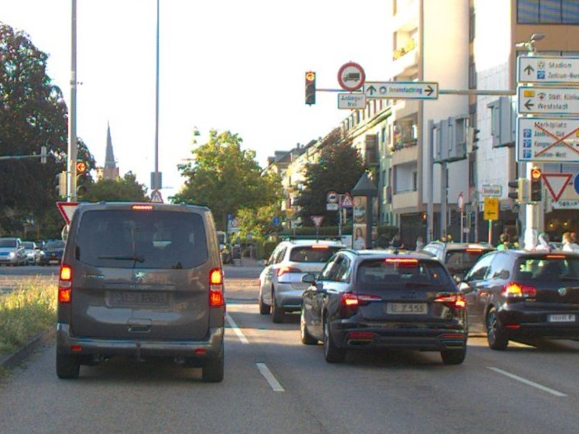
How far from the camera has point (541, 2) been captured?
236ft

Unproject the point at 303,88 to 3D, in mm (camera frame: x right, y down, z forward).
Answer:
(365, -3181, 33043)

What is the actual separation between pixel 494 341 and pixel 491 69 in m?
56.7

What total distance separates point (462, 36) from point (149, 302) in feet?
223

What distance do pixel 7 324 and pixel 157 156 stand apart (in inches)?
1875

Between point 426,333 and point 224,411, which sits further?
point 426,333

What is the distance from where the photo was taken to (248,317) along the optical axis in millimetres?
25696

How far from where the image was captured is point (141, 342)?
13108mm

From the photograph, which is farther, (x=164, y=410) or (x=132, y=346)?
(x=132, y=346)

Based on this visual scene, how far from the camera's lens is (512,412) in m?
12.0

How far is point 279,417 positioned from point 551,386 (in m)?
4.30

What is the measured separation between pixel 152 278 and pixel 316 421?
9.70 feet

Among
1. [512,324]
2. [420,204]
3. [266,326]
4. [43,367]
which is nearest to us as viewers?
[43,367]

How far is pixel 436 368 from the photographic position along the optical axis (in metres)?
16.1

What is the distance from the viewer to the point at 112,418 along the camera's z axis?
10.8m

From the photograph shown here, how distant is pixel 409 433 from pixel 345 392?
2.90 metres

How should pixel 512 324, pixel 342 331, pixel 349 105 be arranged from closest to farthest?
1. pixel 342 331
2. pixel 512 324
3. pixel 349 105

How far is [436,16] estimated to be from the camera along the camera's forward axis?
258 ft

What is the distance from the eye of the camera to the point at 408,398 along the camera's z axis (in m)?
12.8

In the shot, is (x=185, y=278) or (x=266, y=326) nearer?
(x=185, y=278)

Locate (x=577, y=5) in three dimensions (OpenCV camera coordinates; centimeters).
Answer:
(1587, -1119, 7224)

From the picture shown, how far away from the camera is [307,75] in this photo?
32.8m

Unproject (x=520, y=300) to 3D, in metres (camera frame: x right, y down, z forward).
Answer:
(3.38, 1.18, 19.00)
